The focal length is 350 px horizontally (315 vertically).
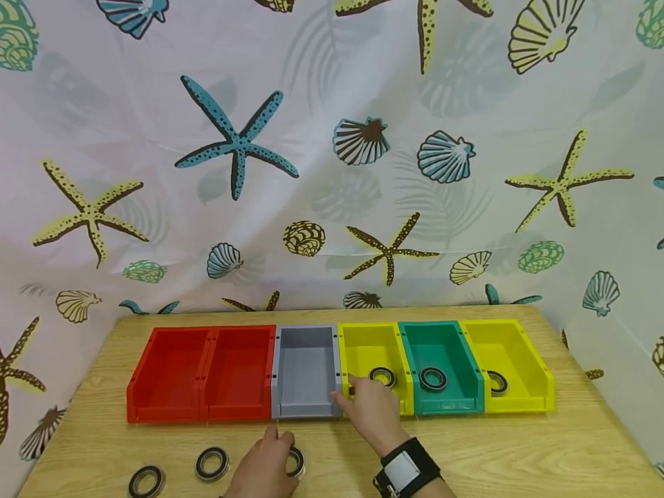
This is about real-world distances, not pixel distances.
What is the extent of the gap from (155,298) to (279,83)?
57.8 cm

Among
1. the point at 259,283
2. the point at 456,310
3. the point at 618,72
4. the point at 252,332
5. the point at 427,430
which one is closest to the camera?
the point at 618,72

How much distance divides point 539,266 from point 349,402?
52.8 centimetres

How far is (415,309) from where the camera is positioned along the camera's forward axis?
2.750ft

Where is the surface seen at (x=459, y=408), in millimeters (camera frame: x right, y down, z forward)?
(220, 306, 611)

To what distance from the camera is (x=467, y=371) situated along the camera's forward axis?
69.8 cm

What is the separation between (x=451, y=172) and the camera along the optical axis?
23.37 inches

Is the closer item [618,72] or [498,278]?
[618,72]

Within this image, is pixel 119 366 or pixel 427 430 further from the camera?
pixel 119 366

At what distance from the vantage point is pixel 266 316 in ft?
2.567

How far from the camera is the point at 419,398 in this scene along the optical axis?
2.014 feet

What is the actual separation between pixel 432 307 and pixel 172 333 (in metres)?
0.588

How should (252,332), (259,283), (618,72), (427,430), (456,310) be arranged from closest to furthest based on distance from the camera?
(618,72) → (427,430) → (252,332) → (259,283) → (456,310)

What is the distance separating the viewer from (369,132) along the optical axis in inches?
20.52

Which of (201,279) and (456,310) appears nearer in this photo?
(201,279)

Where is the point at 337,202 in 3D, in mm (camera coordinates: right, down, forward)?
(10, -92, 619)

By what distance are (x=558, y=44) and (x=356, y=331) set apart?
61.4 cm

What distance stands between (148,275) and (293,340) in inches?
13.20

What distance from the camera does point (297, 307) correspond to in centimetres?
82.1

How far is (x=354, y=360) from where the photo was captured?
716mm

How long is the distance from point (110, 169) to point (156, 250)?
0.193 metres

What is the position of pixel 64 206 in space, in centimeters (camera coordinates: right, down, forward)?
(-41.4, -7.3, 52.5)

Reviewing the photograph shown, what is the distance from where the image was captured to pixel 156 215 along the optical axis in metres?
0.624
